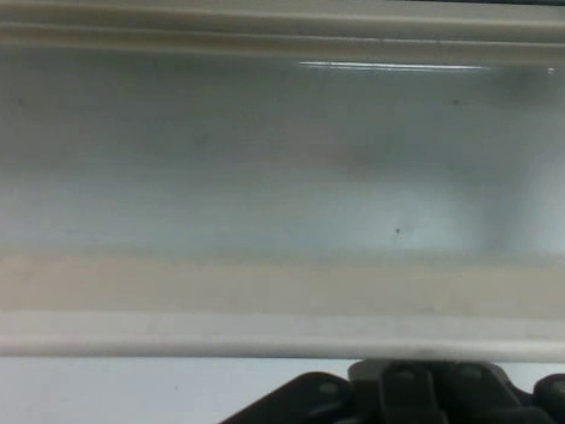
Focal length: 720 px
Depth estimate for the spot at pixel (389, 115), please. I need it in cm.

39.3 cm

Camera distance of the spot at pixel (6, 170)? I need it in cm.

37.0 cm

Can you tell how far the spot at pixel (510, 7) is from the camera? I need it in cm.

35.9 cm

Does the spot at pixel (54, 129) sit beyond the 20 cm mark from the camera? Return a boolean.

true

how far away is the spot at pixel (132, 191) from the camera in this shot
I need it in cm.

36.9 cm

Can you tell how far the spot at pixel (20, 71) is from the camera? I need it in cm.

39.1 cm

